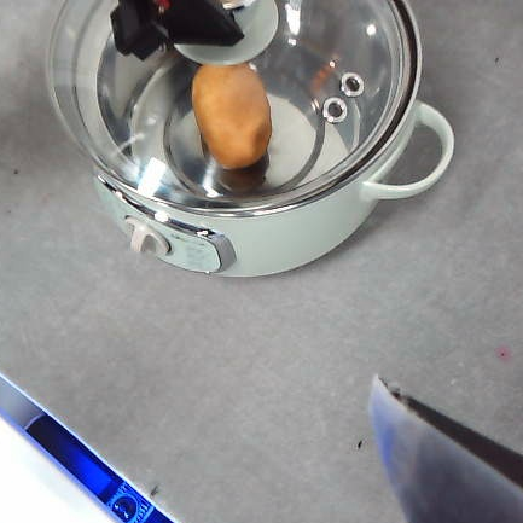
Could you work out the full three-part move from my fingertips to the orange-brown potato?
right 2.8 centimeters; up 4.6 centimeters; forward 29.9 centimeters
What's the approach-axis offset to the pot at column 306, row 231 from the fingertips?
roughly 25.2 centimeters
